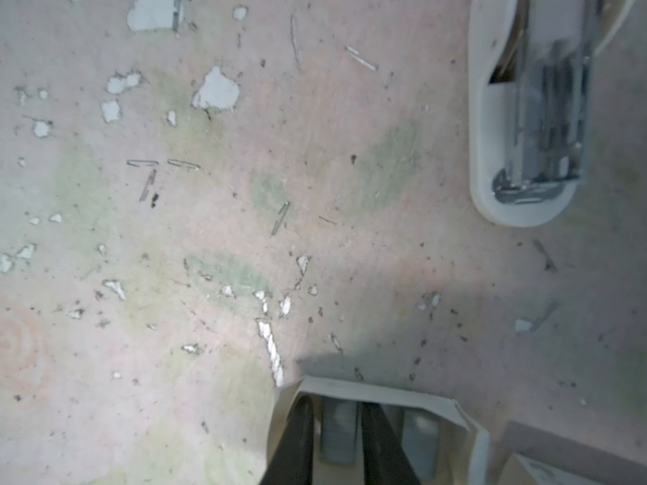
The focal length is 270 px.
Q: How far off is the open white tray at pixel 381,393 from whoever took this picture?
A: Around 3.6 in
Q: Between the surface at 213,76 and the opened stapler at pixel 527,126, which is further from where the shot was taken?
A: The surface at 213,76
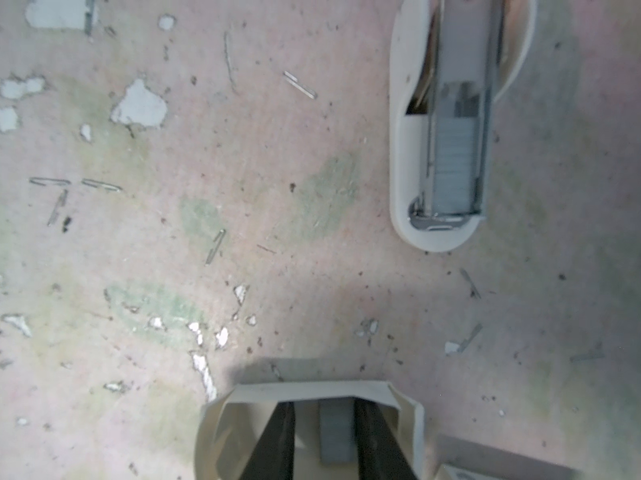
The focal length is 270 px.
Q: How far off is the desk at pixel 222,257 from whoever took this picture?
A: Around 3.6 in
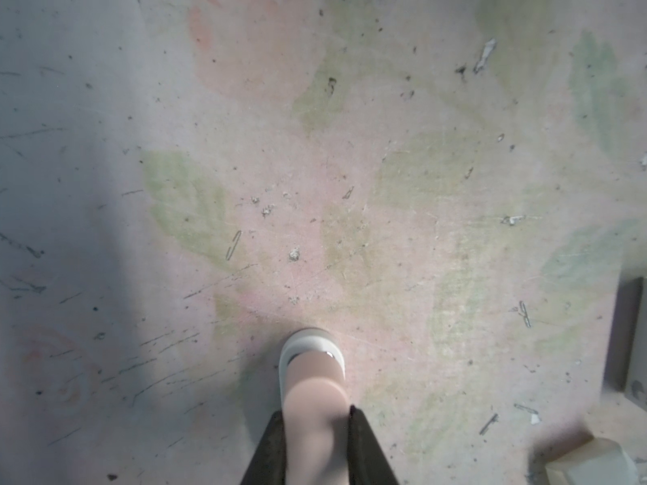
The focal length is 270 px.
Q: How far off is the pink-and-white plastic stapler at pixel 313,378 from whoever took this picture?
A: Around 3.2 in
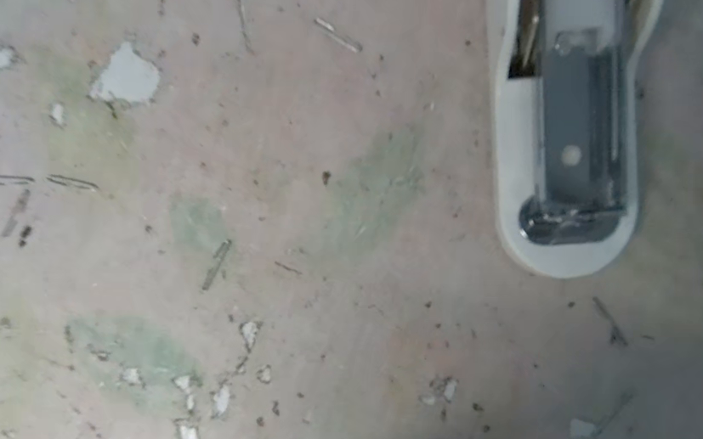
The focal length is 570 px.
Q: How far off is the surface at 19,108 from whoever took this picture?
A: Around 5.6 in
